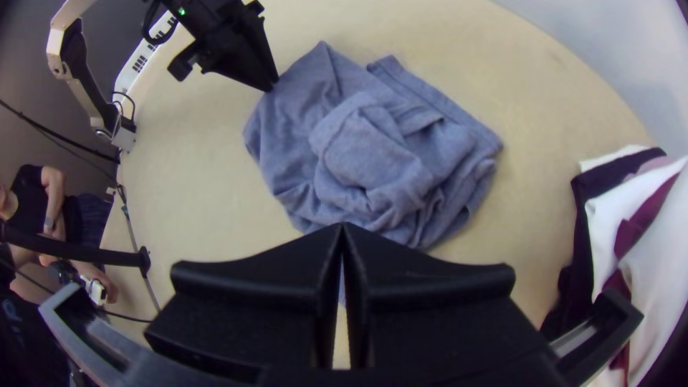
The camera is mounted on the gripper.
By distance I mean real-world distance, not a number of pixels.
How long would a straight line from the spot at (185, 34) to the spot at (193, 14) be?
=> approximately 53.5 cm
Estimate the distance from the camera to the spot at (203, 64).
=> approximately 21.9 cm
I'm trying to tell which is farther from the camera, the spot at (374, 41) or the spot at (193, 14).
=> the spot at (374, 41)
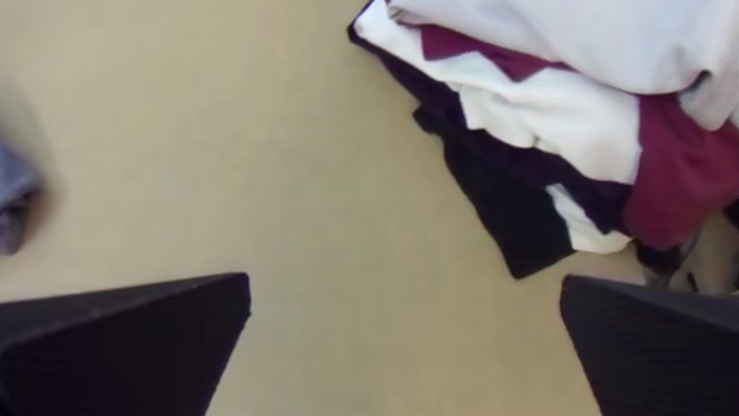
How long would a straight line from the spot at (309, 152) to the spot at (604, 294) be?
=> approximately 32.6 cm
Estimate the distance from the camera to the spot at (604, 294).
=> approximately 8.6 cm
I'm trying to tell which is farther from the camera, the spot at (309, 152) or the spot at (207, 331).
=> the spot at (309, 152)
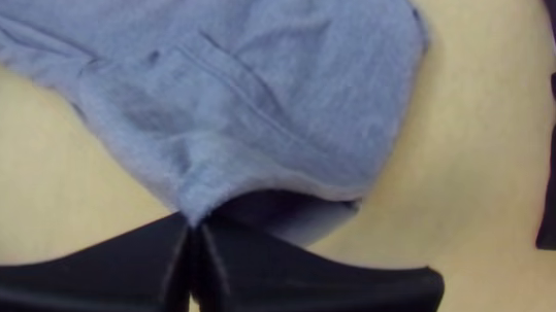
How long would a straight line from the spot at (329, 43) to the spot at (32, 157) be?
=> approximately 27.6 cm
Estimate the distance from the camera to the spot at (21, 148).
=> approximately 26.9 cm
